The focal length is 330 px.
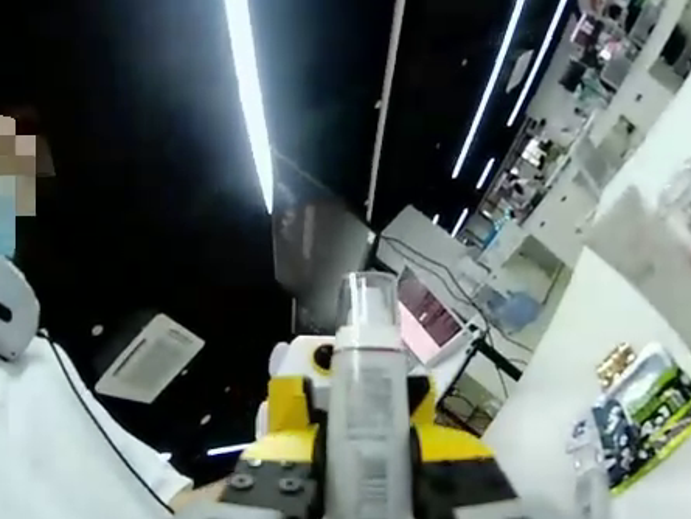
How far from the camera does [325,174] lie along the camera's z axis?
3.26 metres

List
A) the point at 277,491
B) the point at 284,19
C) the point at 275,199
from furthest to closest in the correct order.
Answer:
the point at 284,19 > the point at 275,199 > the point at 277,491

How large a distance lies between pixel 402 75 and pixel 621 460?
3.58 meters

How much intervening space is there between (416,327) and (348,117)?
2519 millimetres

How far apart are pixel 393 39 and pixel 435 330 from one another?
2635 mm

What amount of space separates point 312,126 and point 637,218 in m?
2.79

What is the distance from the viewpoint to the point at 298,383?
0.386 feet

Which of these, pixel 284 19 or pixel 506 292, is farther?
pixel 506 292

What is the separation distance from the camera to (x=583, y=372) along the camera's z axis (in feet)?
1.19

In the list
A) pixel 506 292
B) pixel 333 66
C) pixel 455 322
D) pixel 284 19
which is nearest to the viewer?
pixel 455 322

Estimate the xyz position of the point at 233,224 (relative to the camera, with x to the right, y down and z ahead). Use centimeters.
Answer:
(-95.0, -30.5, 264.9)

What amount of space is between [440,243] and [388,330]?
497.6 centimetres

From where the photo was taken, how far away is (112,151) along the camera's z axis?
1.48m

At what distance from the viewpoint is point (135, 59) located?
4.105 ft

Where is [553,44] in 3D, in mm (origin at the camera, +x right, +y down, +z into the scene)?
(3271, -3647, 3640)

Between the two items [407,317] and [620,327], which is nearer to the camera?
[620,327]

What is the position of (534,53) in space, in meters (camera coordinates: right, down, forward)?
(3.048, -3.551, 3.960)

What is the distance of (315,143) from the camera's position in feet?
9.29

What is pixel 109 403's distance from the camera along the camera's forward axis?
2.32 m

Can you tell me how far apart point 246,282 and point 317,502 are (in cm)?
329.0

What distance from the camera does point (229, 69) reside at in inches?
68.41

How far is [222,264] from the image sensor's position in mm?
2802

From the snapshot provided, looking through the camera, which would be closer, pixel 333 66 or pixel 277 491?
pixel 277 491
